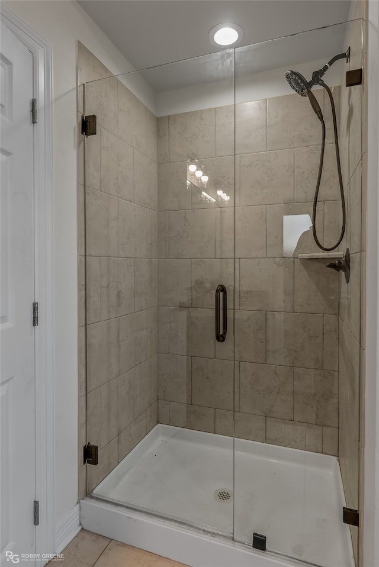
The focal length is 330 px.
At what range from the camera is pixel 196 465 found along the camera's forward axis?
1.75 metres

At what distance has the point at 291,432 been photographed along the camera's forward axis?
1.70 m

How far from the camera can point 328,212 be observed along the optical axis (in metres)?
1.56

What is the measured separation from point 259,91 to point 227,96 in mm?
155

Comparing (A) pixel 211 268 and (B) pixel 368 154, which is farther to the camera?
(A) pixel 211 268

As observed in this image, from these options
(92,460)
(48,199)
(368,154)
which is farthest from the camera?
(92,460)

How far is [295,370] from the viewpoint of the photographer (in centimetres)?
166

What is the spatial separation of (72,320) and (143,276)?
0.43 meters

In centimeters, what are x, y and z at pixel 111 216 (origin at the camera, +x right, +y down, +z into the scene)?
(-41, -35, 175)

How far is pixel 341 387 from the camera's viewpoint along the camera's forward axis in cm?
158

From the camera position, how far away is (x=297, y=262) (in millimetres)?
1650

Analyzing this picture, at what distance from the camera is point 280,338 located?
1681mm

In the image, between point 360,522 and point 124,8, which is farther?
point 124,8

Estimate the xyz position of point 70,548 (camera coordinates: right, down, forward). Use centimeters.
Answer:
(-53, 119, 150)

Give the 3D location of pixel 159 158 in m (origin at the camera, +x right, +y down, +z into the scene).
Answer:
(-0.16, -0.65, 1.74)

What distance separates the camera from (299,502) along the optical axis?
1.55m

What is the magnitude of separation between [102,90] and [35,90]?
1.43ft

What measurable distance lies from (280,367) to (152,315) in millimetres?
713

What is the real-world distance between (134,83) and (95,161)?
47 cm

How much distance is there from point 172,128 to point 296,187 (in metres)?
0.71

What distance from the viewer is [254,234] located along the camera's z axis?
1680 mm

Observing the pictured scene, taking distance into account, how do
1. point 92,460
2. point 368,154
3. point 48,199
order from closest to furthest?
point 368,154, point 48,199, point 92,460

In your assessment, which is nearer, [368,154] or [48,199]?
[368,154]
